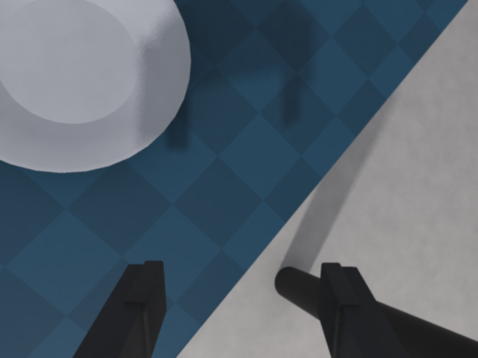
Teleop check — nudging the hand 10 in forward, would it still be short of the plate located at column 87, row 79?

Nope

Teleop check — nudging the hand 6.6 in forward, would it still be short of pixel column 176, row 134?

Nope

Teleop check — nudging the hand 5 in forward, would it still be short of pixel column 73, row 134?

Nope

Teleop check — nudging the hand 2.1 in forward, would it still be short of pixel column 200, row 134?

Yep

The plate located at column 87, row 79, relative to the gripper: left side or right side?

Easy: left.

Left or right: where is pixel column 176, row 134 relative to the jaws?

I'm going with left.

